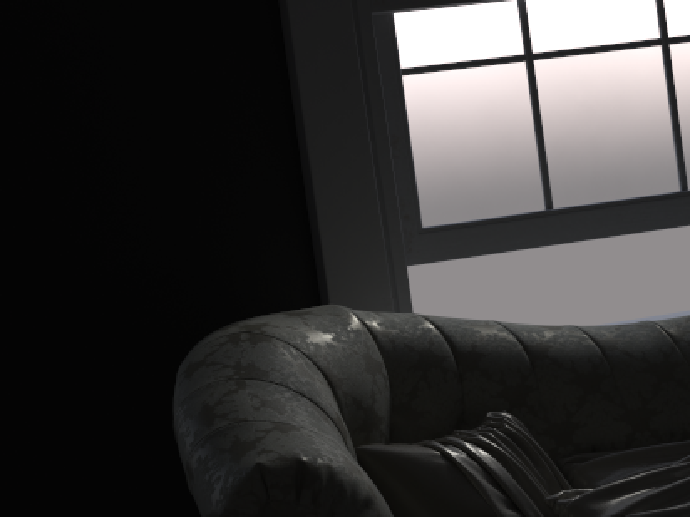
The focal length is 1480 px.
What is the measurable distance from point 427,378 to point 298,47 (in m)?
1.08

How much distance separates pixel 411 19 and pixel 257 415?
71.3 inches

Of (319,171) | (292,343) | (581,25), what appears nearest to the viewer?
(292,343)

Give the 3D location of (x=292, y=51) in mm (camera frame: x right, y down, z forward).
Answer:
(-144, -573, 4114)

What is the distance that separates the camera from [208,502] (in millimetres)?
2591

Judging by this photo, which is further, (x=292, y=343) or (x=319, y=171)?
(x=319, y=171)

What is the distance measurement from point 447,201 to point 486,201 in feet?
0.38

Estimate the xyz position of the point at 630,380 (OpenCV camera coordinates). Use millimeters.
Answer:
(717, 307, 3706)

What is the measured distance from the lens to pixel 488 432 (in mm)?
3404

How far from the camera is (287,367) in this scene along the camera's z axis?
309 cm

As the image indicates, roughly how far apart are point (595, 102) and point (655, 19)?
0.32m

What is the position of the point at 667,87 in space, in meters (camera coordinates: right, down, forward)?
(0.96, -0.51, 4.41)

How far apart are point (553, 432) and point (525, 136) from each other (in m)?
1.06

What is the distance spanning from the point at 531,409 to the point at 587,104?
114 centimetres

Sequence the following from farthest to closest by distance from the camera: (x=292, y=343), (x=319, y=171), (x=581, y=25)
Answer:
1. (x=581, y=25)
2. (x=319, y=171)
3. (x=292, y=343)

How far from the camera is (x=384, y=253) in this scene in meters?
4.14

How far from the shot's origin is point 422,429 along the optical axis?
3501 millimetres

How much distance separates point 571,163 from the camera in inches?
172

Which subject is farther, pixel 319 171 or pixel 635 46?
pixel 635 46

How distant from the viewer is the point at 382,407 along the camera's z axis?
3.38 m

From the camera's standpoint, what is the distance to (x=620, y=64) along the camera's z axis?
14.4 feet

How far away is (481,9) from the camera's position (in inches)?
170
